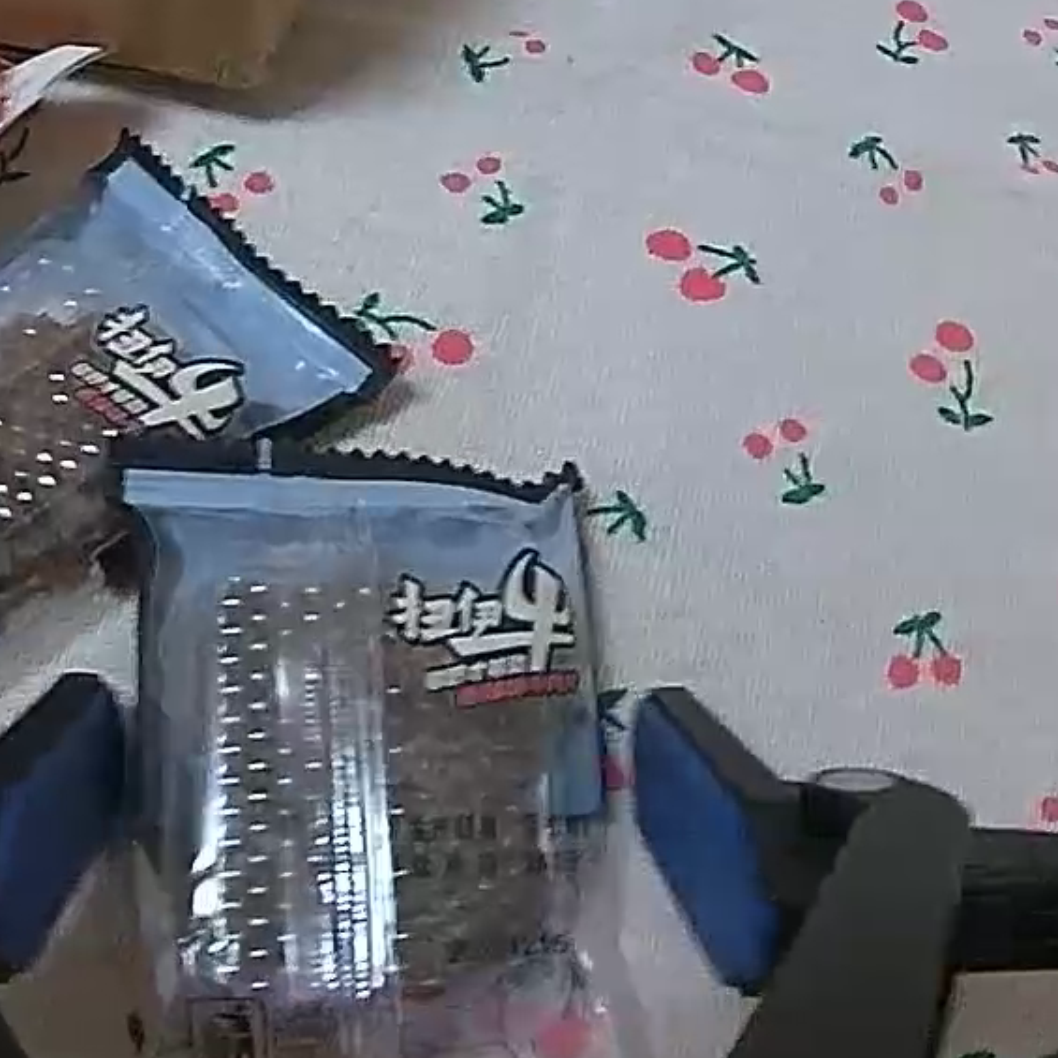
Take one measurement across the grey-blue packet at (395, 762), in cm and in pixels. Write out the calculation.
Actual size: about 4.6 cm
Edge pixels: (140, 772), (604, 755)
Size in the image = sqrt((604 - 140)^2 + (772 - 755)^2) = 464 px
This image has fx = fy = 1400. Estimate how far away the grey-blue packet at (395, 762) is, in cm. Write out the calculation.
Distance from the camera = focal length * actual size / size in the image = 1400 * 4.6 / 464 = 13.9 cm
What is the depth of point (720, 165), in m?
0.22
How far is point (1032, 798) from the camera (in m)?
0.16
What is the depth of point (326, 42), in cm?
23.0
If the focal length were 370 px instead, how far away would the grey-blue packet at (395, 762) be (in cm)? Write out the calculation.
Distance from the camera = focal length * actual size / size in the image = 370 * 4.6 / 464 = 3.7 cm
